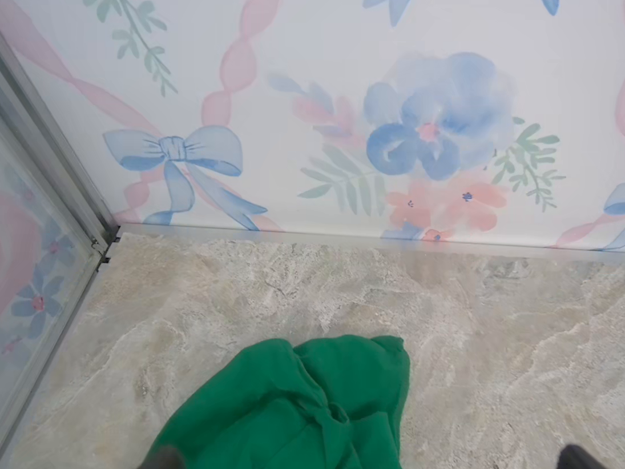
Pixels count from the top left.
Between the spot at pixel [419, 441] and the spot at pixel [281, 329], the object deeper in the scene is the spot at pixel [281, 329].
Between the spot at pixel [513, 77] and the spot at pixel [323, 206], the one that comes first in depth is the spot at pixel [513, 77].
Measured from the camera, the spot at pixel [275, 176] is 44.6 centimeters away.
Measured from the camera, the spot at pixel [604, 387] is 34.1 centimeters away.
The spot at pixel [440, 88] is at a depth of 34.7 centimeters.
